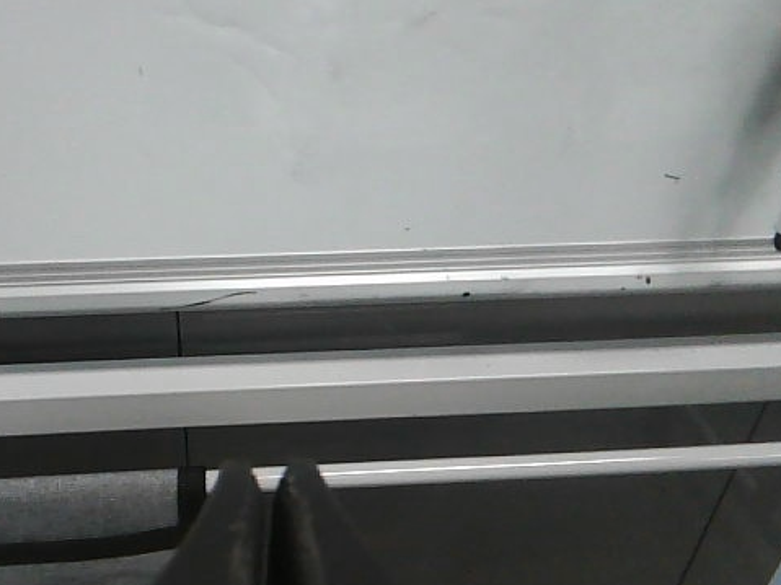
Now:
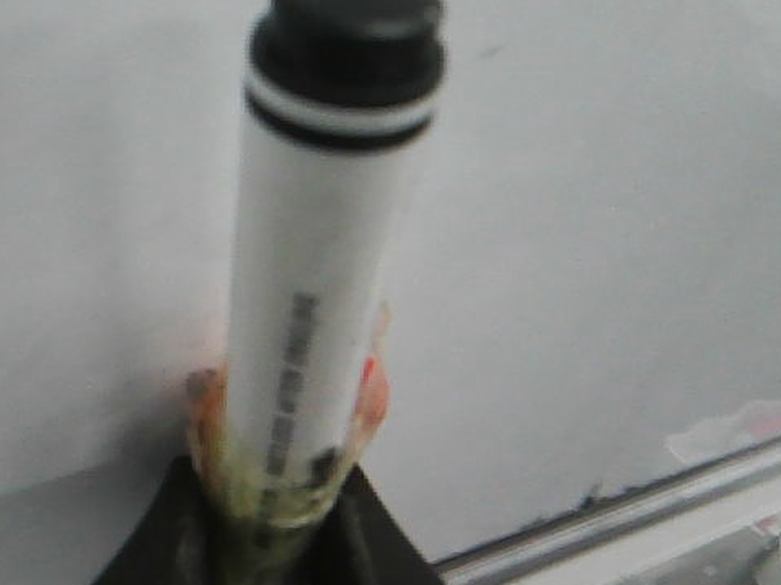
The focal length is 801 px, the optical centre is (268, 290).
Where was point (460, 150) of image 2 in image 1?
out of view
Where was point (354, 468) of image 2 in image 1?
on the gripper
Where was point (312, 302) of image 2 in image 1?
out of view
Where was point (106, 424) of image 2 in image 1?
out of view
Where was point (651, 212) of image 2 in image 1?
out of view
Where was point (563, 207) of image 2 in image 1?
out of view
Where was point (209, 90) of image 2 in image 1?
out of view
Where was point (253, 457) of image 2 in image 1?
out of view
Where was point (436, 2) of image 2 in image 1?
out of view
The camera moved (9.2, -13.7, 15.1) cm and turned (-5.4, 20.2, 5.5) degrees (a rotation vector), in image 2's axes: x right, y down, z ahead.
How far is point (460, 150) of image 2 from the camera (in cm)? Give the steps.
In image 1: out of view, so can't triangulate
Depth ≈ 11.1 cm
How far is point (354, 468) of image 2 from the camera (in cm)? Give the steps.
In image 1: it moves with the camera, so can't triangulate
Depth ≈ 10.9 cm
